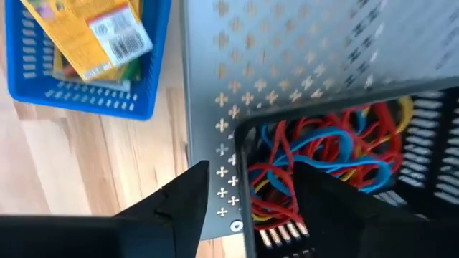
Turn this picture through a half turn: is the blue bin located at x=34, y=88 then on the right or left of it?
right

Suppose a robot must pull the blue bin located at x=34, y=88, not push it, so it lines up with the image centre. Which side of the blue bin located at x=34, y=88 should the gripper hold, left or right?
right

